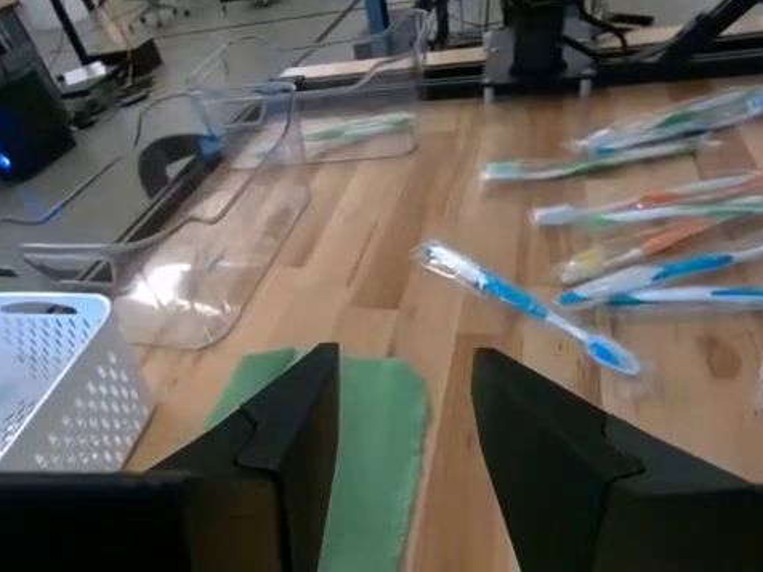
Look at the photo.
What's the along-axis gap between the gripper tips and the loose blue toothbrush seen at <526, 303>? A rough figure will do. 277 mm
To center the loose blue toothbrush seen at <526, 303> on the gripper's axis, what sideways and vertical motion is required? right: 117 mm; down: 92 mm
